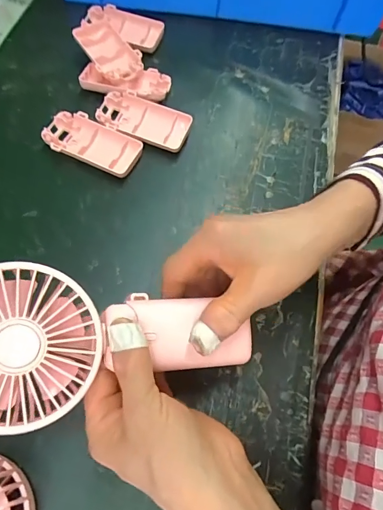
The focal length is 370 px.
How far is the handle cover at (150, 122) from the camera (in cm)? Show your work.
Edge pixels: (100, 105), (187, 137)
Real size ≈ 9.7 cm
Size in pixels = √((187 - 100)² + (137 - 105)²) = 93 px
Distance = focal length × real size / size in pixels = 370 × 9.7 / 93 = 38.6 cm
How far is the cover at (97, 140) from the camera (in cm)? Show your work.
Edge pixels: (50, 123), (138, 160)
Real size ≈ 9.6 cm
Size in pixels = √((138 - 50)² + (160 - 123)²) = 95 px
Distance = focal length × real size / size in pixels = 370 × 9.6 / 95 = 37.4 cm
